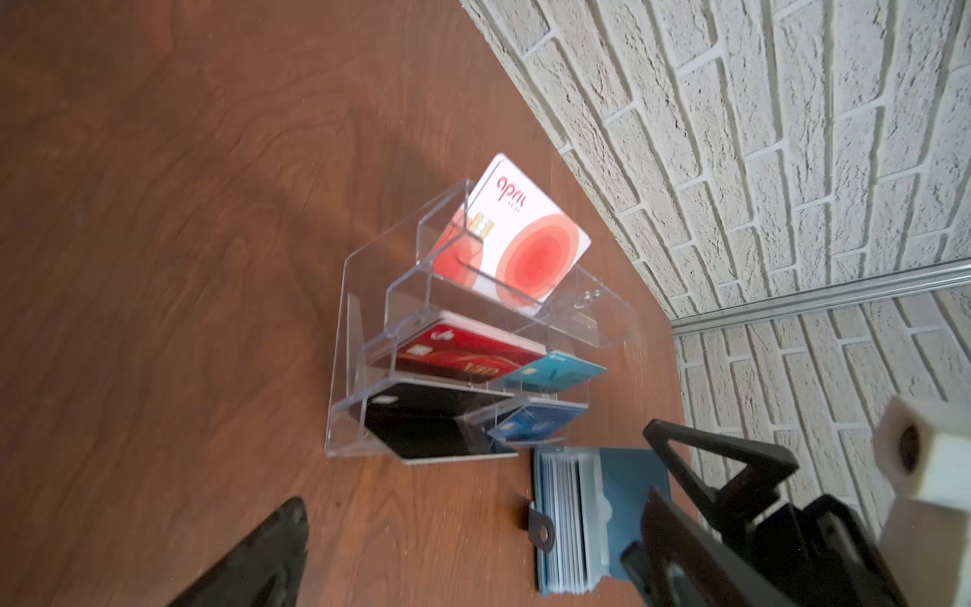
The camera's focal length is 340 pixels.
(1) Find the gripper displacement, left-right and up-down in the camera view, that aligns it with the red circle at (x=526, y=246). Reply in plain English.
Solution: The offset is 2.8 cm to the right and 3.8 cm up.
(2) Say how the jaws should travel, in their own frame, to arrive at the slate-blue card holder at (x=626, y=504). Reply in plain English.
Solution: The hand-frame displacement from the fingertips to the slate-blue card holder at (x=626, y=504) is 14.3 cm to the right, 20.3 cm down and 14.9 cm forward.
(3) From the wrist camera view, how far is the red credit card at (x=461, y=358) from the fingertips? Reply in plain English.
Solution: approx 9.1 cm
